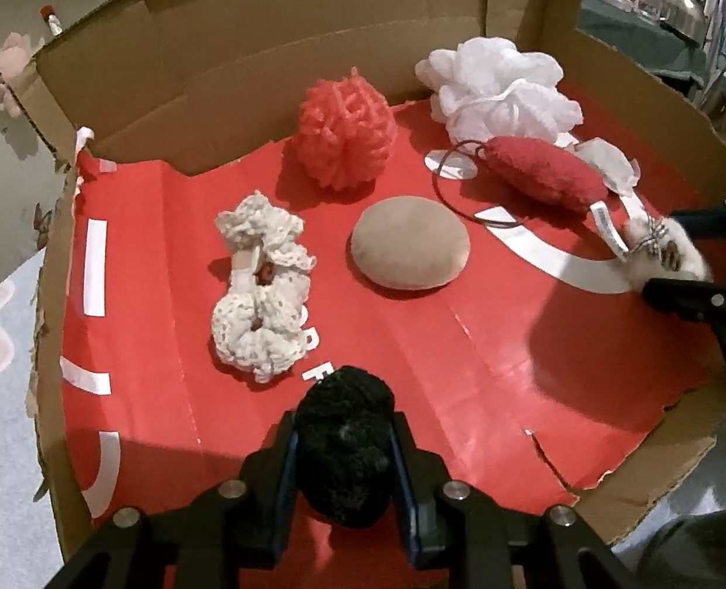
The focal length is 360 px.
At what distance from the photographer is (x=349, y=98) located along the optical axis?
5.73 inches

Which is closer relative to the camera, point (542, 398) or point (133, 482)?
point (133, 482)

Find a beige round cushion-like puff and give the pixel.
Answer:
(411, 251)

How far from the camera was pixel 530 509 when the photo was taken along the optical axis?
0.321 ft

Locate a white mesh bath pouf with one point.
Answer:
(501, 87)

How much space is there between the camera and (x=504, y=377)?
0.133m

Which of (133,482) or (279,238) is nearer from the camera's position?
(133,482)

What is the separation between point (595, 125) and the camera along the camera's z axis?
0.704 feet

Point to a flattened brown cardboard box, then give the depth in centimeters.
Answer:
(284, 31), 16.4 centimeters

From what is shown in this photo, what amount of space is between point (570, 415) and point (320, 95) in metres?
0.181

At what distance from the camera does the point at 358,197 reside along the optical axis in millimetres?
189

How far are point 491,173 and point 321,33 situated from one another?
13.2cm

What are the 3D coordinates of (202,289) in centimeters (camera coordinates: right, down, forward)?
(-7.6, -0.3, 15.9)

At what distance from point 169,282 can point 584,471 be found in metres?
0.190

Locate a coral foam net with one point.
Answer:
(346, 136)

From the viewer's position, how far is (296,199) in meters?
0.192

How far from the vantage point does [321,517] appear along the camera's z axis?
4.29 inches

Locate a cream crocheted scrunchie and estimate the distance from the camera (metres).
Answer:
(263, 289), 0.130 metres

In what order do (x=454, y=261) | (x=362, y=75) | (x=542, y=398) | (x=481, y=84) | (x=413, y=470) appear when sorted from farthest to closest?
(x=362, y=75) → (x=481, y=84) → (x=454, y=261) → (x=542, y=398) → (x=413, y=470)

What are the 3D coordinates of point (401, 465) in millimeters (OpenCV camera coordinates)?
(10, 43, 84)

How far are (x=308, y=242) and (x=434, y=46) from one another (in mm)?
174

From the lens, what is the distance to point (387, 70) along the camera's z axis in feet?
0.698

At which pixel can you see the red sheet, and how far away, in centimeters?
(460,371), 13.6 centimeters
